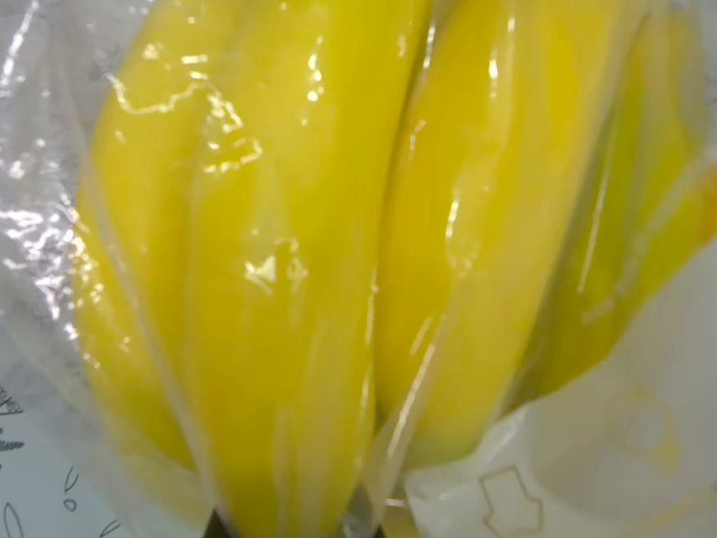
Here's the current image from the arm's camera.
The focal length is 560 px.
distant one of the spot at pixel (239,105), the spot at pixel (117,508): the spot at pixel (117,508)
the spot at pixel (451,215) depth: 8 centimeters
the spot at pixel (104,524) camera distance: 16 centimeters
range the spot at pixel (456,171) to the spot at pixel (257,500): 5 centimeters
